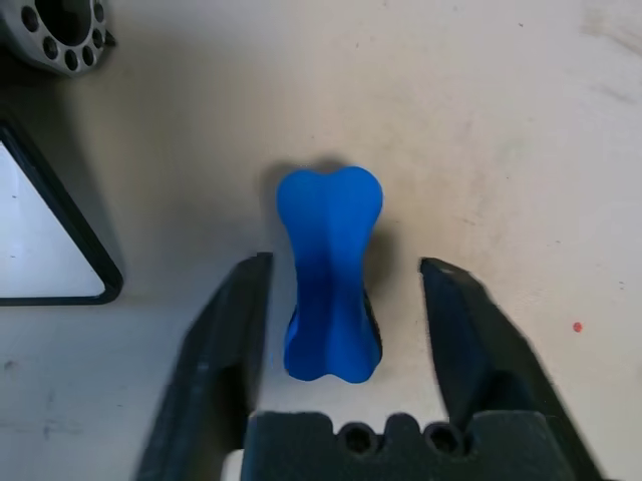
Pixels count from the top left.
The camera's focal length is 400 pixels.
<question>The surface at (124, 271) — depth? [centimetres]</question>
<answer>about 15.7 cm</answer>
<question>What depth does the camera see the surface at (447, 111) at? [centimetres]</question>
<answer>about 13.9 cm</answer>
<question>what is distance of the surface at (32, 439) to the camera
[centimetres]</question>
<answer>about 17.1 cm</answer>
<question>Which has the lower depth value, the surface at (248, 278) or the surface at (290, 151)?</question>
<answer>the surface at (248, 278)</answer>
